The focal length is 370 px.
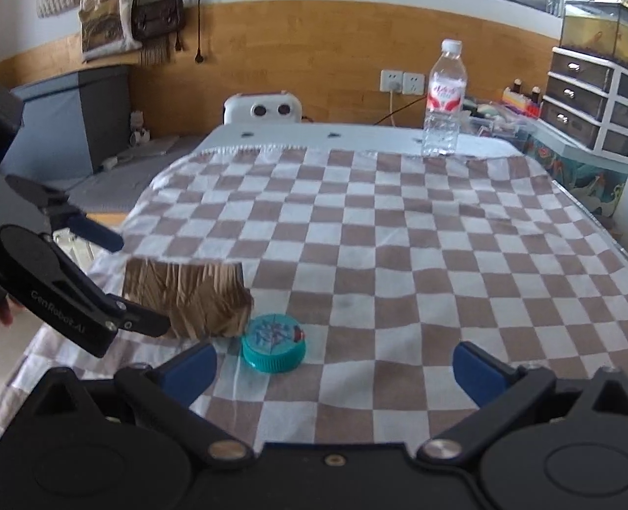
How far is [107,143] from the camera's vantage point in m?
1.16

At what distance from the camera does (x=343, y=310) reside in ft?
1.01

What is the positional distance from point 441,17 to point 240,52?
75.9 centimetres

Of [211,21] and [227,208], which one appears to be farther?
[211,21]

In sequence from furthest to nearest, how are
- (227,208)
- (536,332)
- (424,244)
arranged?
(227,208), (424,244), (536,332)

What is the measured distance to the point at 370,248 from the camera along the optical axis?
383 mm

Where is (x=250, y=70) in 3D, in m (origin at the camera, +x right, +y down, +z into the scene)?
(-0.248, -0.691, 1.235)

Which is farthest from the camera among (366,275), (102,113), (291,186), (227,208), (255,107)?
(102,113)

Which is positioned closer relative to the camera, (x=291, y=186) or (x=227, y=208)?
(x=227, y=208)

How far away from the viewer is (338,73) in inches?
48.68

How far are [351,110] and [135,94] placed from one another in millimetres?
883

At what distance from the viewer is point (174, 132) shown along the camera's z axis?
1374mm

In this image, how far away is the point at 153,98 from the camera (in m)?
1.28

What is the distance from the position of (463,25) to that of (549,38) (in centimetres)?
39.7

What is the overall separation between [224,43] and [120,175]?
2.007ft

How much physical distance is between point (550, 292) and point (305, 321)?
0.25m

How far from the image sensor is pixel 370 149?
0.65 metres

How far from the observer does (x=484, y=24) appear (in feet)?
3.54

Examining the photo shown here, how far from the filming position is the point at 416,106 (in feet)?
4.15

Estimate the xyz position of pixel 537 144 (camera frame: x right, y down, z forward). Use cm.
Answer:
(69.1, -34.7, 94.8)

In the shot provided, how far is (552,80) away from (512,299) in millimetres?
1056

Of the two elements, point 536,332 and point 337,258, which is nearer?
point 536,332

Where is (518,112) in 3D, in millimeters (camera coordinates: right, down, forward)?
(717, -512, 1082)
